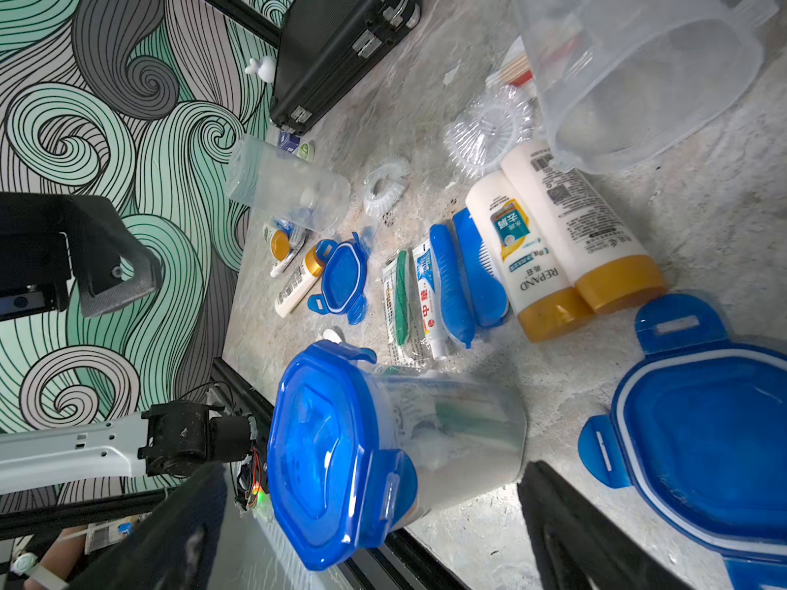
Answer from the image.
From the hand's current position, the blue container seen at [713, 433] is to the right.
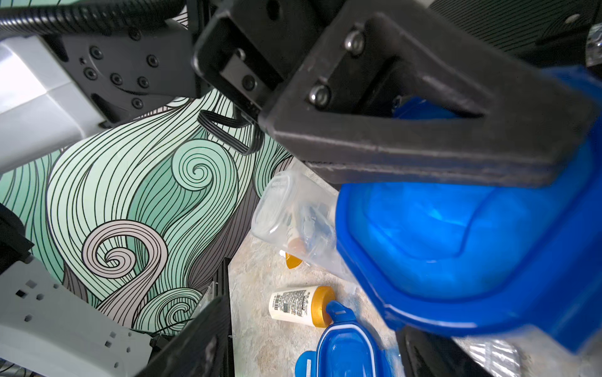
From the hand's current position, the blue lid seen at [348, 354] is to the right.
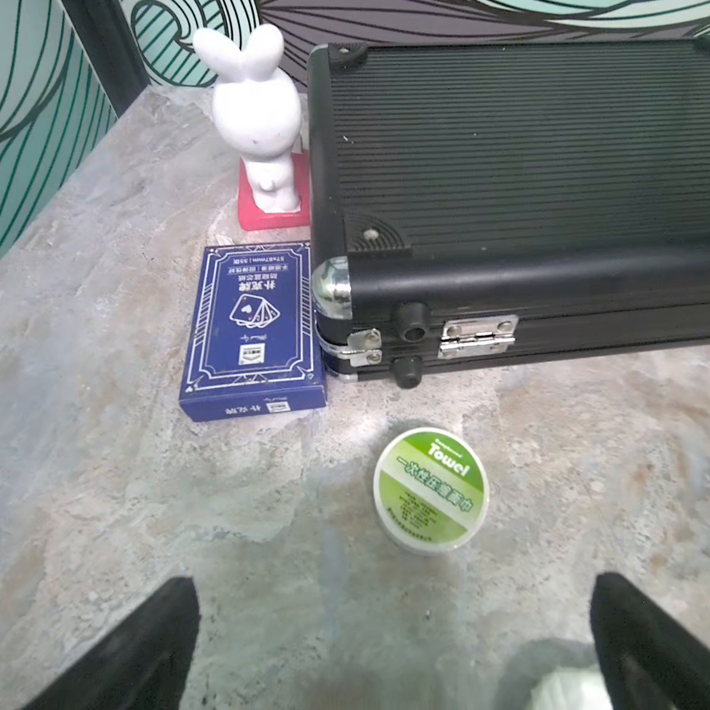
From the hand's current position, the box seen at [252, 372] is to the left.
